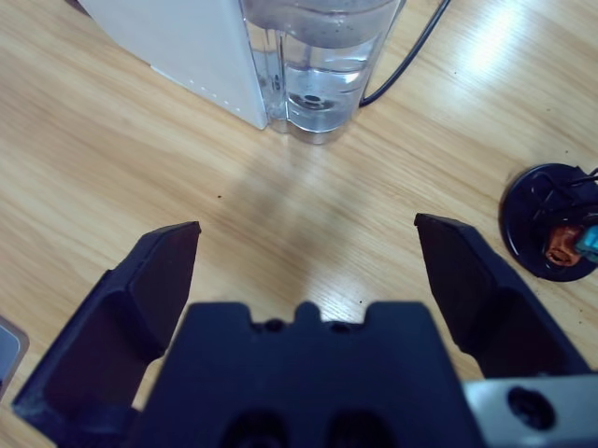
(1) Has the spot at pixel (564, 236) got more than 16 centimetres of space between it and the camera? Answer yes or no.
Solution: yes
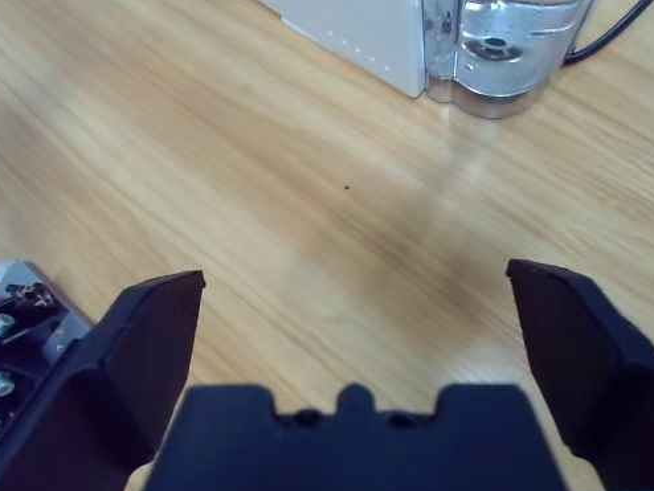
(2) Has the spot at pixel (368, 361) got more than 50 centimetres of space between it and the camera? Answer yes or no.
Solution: no
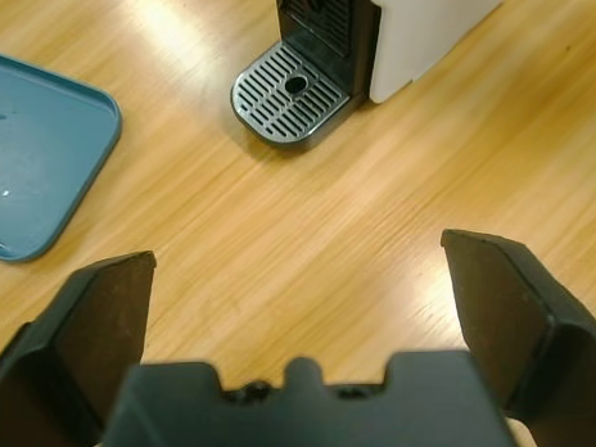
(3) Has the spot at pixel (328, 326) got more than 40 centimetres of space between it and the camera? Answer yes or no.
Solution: no
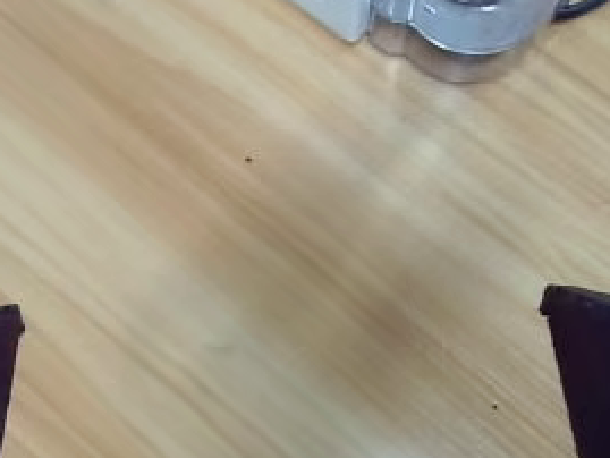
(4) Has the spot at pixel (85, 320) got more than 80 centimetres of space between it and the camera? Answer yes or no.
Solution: no
